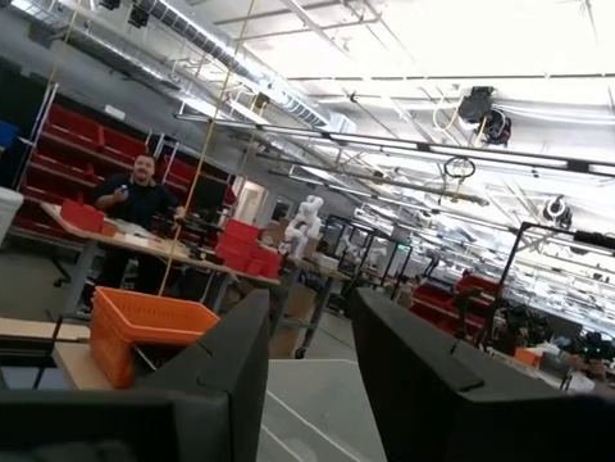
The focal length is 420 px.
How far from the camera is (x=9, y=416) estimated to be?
0.032 metres

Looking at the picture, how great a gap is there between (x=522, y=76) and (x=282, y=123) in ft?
8.181

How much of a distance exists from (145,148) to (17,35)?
5.444 ft

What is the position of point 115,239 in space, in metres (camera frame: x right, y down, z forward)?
(-1.081, 0.047, 2.241)

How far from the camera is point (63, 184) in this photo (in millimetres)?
3513

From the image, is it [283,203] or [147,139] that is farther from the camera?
[283,203]

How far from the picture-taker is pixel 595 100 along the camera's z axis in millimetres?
3179

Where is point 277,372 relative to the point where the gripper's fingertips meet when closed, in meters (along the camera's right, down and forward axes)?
(-0.027, 0.101, 0.240)

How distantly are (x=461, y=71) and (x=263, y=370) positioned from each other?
3722mm

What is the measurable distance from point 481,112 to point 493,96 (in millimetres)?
148

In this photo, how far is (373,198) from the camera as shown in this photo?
5004mm

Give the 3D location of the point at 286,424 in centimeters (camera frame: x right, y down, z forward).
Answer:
(-1.3, 11.8, 25.2)

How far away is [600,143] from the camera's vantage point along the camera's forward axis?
361.8 cm

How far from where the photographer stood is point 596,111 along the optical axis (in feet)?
10.834

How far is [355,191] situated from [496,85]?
6.542 feet

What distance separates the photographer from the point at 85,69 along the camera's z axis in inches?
162.99

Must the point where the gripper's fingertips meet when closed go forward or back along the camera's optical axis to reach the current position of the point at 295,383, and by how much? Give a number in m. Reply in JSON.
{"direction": "forward", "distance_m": 0.258}

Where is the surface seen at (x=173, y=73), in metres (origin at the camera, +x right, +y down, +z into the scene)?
(-1.446, -1.689, 4.337)

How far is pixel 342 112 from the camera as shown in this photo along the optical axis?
15.746ft

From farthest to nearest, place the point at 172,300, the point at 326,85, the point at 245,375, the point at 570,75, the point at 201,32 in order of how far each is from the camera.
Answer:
the point at 326,85 → the point at 201,32 → the point at 570,75 → the point at 172,300 → the point at 245,375

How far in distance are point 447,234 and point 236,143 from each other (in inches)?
105.68

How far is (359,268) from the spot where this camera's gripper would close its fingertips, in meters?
4.854

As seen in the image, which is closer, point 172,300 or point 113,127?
point 172,300

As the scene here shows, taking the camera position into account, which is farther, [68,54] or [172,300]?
[68,54]

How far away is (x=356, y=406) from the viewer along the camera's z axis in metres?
0.401

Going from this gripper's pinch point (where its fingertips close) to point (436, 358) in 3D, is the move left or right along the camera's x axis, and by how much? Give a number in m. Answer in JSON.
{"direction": "right", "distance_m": 0.020}

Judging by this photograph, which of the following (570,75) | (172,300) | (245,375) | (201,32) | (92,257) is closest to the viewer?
(245,375)
